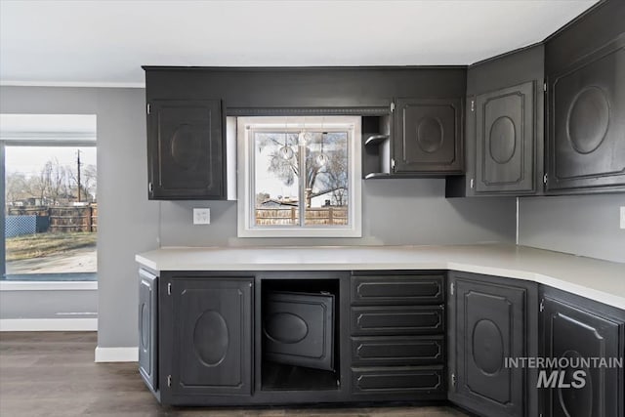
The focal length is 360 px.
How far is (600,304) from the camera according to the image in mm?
1420

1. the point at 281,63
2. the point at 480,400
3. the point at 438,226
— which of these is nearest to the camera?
the point at 480,400

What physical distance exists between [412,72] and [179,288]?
206cm

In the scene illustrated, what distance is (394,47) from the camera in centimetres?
221

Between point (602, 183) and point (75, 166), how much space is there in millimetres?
4150

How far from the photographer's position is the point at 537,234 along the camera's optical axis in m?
2.66

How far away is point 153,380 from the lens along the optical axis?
86.1 inches

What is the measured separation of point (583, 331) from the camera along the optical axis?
1500mm

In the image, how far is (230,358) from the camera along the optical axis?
2.13 meters

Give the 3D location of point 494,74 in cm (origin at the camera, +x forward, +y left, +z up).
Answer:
(235, -119, 87)

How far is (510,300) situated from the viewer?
6.13 ft

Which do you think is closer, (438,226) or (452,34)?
(452,34)

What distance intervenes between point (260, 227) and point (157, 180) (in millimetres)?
857

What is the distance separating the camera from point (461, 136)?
97.5 inches

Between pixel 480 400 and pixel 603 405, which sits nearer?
pixel 603 405

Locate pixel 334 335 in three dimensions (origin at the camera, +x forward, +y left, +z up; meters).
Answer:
(2.30, -0.14, -0.81)

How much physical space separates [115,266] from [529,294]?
2847 millimetres

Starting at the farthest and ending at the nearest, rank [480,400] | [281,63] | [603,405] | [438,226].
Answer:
1. [438,226]
2. [281,63]
3. [480,400]
4. [603,405]

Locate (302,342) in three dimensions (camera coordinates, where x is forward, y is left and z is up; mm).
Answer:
(2326, 66, -860)

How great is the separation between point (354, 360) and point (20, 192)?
360cm

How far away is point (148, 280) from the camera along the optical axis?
7.29 feet

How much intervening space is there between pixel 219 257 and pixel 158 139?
91 centimetres

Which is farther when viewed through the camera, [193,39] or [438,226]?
[438,226]
